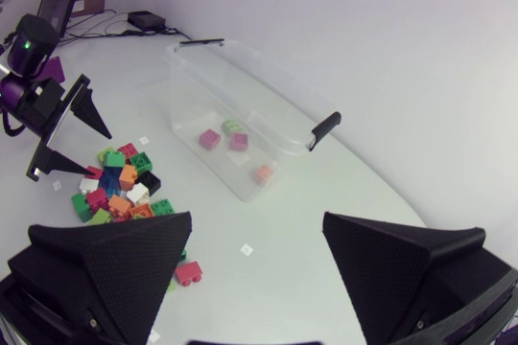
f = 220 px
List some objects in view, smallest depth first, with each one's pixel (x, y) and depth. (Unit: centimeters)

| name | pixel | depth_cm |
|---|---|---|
| green toy brick | [81, 206] | 22.9 |
| green toy brick | [102, 217] | 23.5 |
| pink toy brick | [186, 273] | 23.6 |
| pink toy brick | [97, 199] | 24.7 |
| white toy brick | [86, 185] | 25.2 |
| orange toy brick | [119, 207] | 25.6 |
| pink toy brick | [97, 172] | 27.3 |
| white toy brick | [138, 195] | 28.1 |
| orange toy brick | [144, 210] | 28.4 |
| green toy brick | [116, 159] | 28.5 |
| orange toy brick | [128, 176] | 29.3 |
| green toy brick | [161, 207] | 29.5 |
| green toy brick | [229, 126] | 29.9 |
| pink toy brick | [239, 142] | 30.4 |
| pink toy brick | [262, 174] | 30.8 |
| green toy brick | [141, 162] | 33.6 |
| red toy brick | [129, 150] | 33.6 |
| pink toy brick | [209, 139] | 35.0 |
| clear plastic bin | [282, 116] | 42.8 |

